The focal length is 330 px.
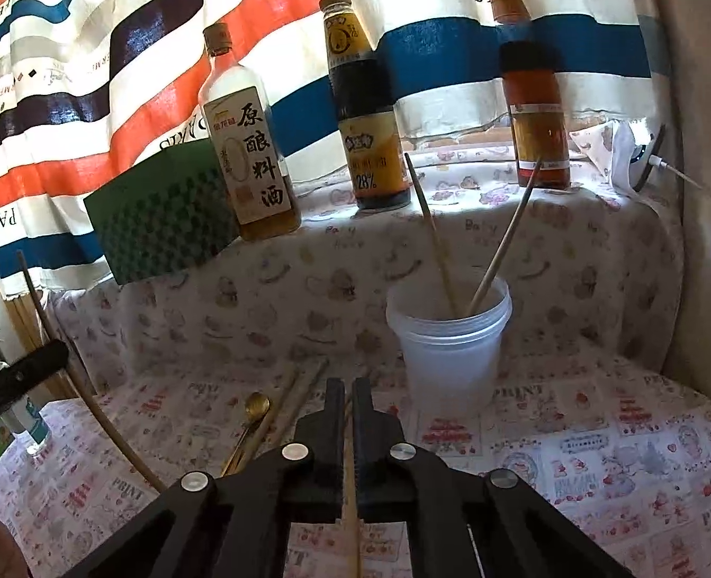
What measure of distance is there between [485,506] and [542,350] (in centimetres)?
28.3

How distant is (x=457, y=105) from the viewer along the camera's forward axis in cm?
23.3

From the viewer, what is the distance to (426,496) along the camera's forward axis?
6.2cm

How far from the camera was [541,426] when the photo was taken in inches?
8.43

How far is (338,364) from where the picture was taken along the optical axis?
13.90 inches

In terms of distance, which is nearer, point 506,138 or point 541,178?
point 541,178

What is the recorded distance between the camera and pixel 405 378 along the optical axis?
311 mm

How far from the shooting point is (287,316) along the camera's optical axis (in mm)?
351

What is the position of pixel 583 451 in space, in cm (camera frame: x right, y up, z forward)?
(17.5, -12.0, 17.8)

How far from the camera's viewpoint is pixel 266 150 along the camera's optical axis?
29.7 cm

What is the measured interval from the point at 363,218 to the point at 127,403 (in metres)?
0.39

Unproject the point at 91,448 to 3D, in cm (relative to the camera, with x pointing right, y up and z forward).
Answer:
(-32.7, -19.4, 26.5)

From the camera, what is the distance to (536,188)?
286 millimetres

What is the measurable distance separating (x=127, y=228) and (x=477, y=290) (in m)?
0.38

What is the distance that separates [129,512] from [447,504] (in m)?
0.30

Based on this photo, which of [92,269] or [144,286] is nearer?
[144,286]

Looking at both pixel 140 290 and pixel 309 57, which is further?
pixel 140 290
